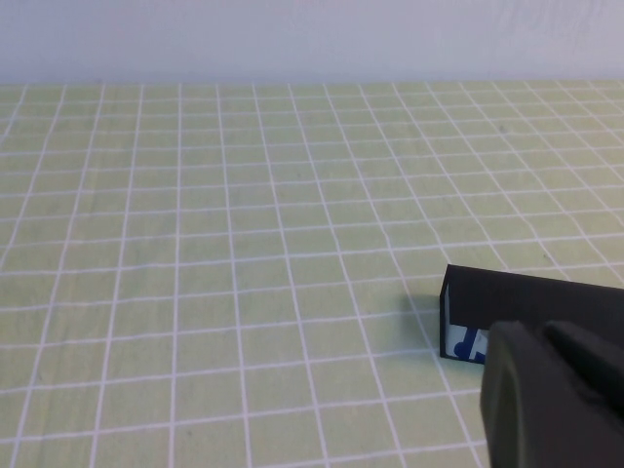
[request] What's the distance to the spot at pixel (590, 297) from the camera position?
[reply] 0.449 m
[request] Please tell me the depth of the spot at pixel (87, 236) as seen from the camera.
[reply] 0.555 m
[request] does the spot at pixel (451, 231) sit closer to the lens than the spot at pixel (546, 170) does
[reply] yep
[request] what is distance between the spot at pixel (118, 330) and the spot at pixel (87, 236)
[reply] 0.132 m
